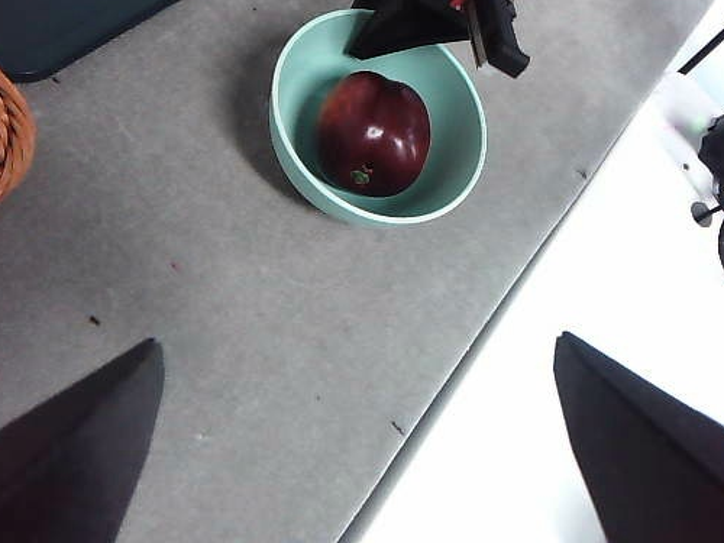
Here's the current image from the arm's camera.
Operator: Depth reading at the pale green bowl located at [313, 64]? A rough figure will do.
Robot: Close to 36 cm.
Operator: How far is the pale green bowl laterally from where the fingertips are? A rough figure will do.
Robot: Probably 3 cm to the left.
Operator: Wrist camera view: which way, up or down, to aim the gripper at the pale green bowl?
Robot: Up, toward the pale green bowl.
